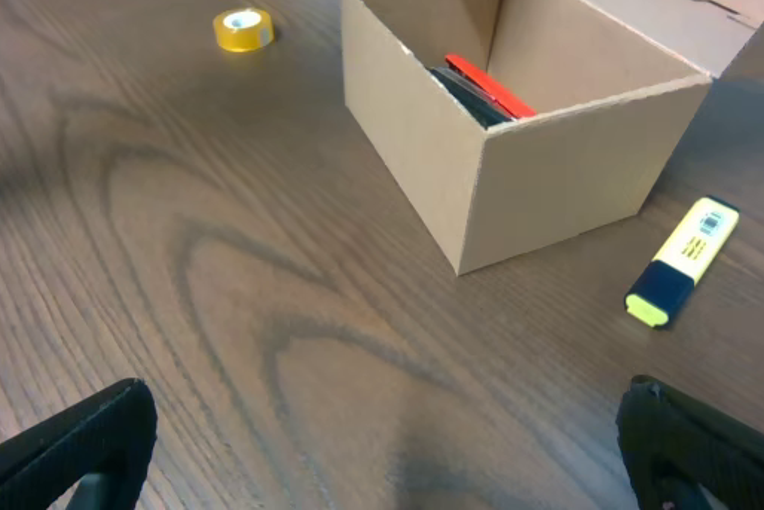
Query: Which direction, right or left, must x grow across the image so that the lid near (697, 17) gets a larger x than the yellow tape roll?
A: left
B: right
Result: B
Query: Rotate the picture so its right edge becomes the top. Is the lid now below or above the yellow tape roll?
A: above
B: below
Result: A
